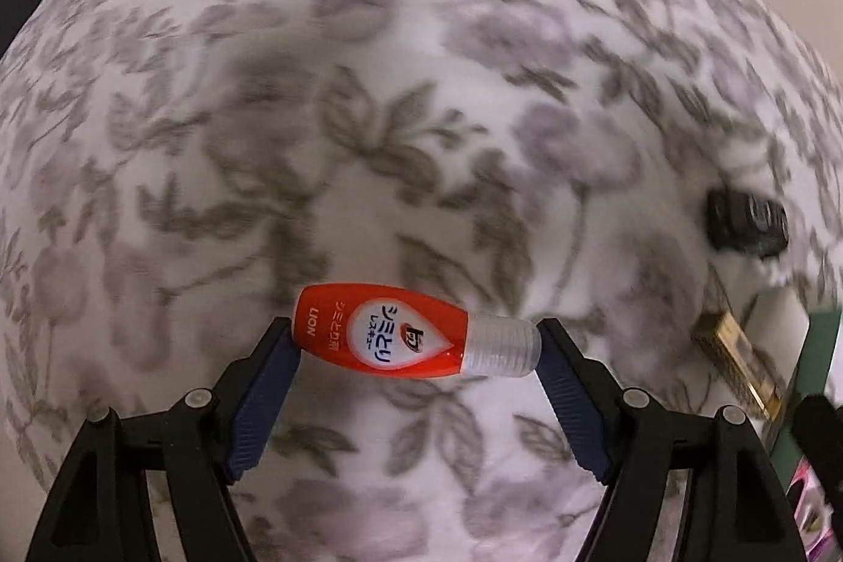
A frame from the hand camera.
Please tell me whether the tube or the grey floral fleece blanket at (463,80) is farther from the camera. The grey floral fleece blanket.
Judging by the image, how wide do you think the tube is (metres)? About 0.024 m.
